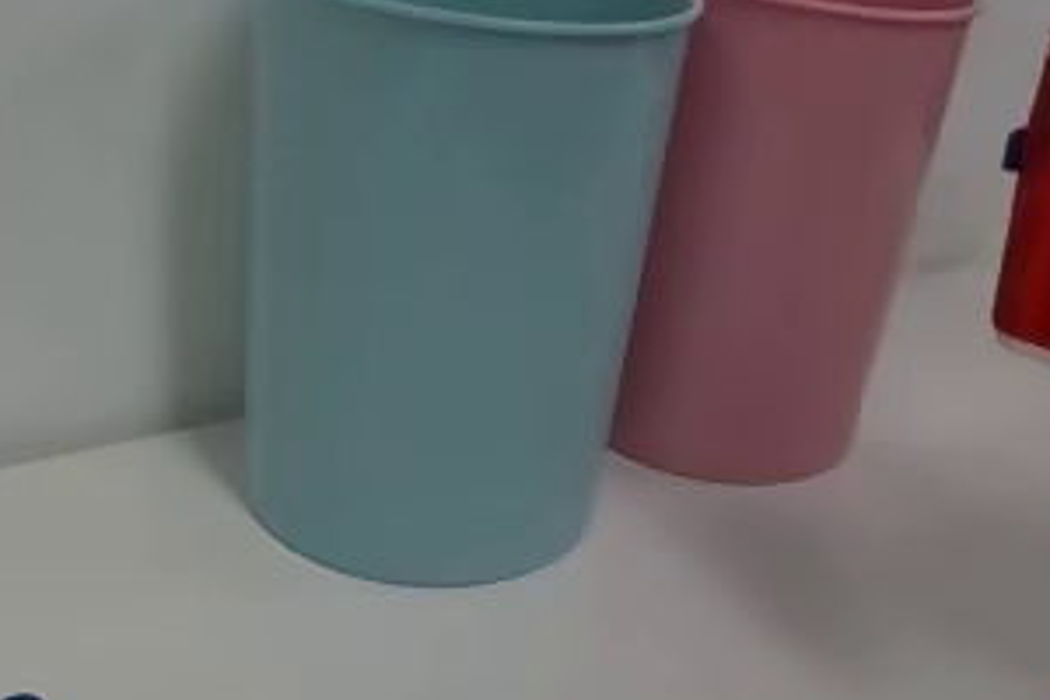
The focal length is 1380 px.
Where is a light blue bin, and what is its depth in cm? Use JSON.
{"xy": [449, 215], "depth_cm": 44.9}
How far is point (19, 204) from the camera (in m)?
0.517
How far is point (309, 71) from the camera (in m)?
0.445
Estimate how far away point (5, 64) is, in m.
0.496
